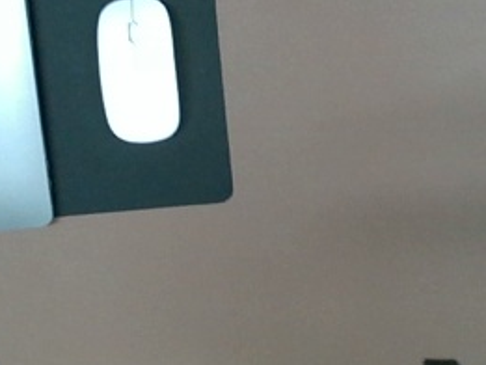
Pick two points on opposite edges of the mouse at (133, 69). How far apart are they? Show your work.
Actual size ≈ 6.0 cm
Edge pixels: (99, 73), (175, 66)
Size in the image = √((175 − 99)² + (73 − 66)²) = 76 px
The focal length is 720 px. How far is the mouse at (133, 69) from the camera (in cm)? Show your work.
Depth = focal length × actual size / size in the image = 720 × 6.0 / 76 = 56.8 cm
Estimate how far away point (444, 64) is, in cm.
57.6
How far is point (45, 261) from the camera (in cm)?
59.4
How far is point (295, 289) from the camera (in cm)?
59.7
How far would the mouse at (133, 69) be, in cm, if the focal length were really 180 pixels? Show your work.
Depth = focal length × actual size / size in the image = 180 × 6.0 / 76 = 14.2 cm
